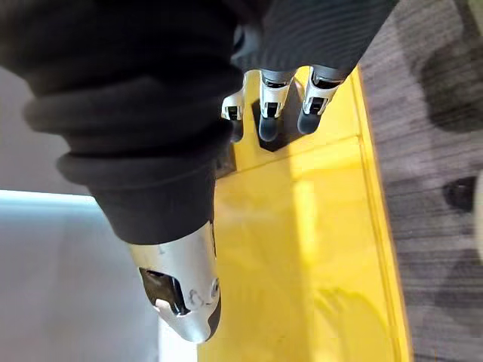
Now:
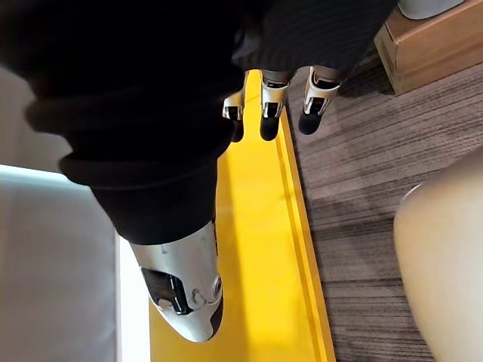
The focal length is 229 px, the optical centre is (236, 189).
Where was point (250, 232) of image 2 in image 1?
[330, 312]
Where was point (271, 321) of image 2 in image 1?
out of view
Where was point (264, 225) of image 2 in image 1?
[350, 308]
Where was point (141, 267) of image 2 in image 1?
on the gripper
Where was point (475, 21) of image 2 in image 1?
out of view
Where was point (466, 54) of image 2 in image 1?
out of view
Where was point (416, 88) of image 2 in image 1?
out of view
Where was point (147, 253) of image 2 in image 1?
on the gripper
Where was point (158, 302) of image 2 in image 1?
on the gripper
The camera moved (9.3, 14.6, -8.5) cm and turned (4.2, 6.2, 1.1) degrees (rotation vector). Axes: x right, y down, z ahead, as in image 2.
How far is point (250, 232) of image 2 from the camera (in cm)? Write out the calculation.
In image 1: (330, 312)
Lens distortion: small
With the camera's turn undone = (330, 312) rotated by (-4.2, -6.2, -1.1) degrees = (308, 328)
Parallax in y = 328 - 232 = 96 px
Pixels from centre = 328 - 189 = 139 px
Depth = (focal length * move down - pixels from centre * move ahead) / parallax = (229 * 14.6 - 139 * (-8.5)) / 96 = (3343.4 - (-1181.5)) / 96 = 4524.9 / 96 = 47.1 cm
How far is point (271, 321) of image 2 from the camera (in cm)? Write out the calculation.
In image 1: out of view, so can't triangulate
Depth ≈ 42.2 cm
